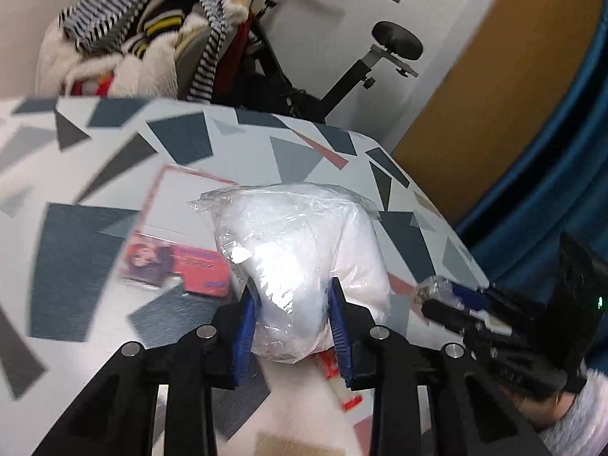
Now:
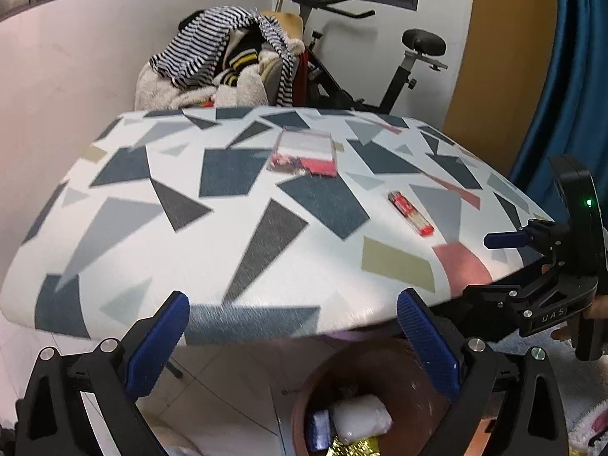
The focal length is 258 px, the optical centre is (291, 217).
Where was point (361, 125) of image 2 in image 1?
[291, 150]
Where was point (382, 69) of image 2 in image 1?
[338, 58]
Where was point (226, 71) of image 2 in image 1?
[139, 36]
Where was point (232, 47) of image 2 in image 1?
[154, 6]
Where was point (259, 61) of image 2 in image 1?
[180, 29]
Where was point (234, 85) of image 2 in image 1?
[141, 57]
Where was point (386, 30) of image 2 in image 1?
[355, 15]
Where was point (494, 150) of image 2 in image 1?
[451, 192]
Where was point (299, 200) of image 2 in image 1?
hidden
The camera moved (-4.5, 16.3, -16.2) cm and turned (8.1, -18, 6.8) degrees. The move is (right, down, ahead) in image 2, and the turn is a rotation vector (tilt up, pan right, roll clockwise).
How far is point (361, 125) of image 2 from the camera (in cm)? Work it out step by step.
Match in image 1: (291, 150)
Lens distortion: too large to triangulate
Estimated depth ~ 59.0 cm
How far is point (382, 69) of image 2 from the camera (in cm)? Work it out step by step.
Match in image 1: (338, 58)
Lens distortion: too large to triangulate
Estimated depth ~ 118.2 cm
